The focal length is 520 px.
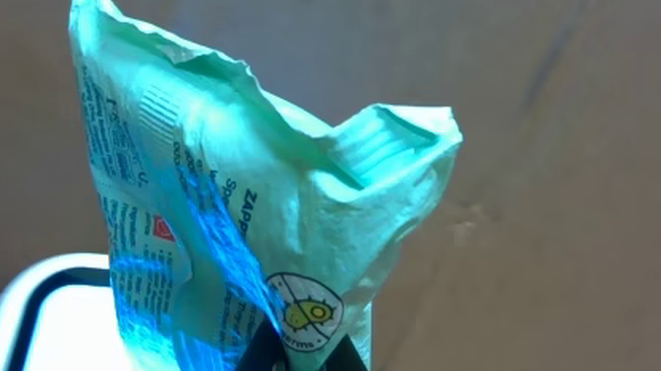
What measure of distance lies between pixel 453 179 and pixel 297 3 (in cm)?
9.9

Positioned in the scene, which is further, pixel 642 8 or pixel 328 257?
pixel 642 8

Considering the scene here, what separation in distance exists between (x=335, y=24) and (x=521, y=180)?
4.11 inches

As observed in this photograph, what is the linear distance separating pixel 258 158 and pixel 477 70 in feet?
0.463

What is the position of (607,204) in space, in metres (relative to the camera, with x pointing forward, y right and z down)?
(0.230, 0.121, 0.008)

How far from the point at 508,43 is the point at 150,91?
0.148 m

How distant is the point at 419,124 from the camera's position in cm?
8.2

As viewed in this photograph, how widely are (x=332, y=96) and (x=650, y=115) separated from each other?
12.6 centimetres

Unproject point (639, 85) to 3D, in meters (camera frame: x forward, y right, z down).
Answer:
(0.201, 0.119, -0.039)

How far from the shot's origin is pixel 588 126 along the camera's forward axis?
0.211m

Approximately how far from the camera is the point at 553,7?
0.614 feet

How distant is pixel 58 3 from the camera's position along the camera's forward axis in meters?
0.194

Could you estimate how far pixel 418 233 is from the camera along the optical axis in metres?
0.242

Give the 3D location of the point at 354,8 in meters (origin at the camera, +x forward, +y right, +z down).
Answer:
(0.190, 0.009, -0.066)

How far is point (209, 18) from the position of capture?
0.194 meters

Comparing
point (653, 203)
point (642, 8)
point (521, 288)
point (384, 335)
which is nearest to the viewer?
point (642, 8)

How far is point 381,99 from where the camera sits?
209 millimetres

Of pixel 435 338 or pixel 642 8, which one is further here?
pixel 435 338

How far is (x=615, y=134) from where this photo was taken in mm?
212

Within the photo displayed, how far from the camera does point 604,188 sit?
0.225 m

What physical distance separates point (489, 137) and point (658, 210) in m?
0.084

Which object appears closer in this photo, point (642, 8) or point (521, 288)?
point (642, 8)

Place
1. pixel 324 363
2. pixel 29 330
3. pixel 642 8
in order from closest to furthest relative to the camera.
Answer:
pixel 324 363, pixel 29 330, pixel 642 8
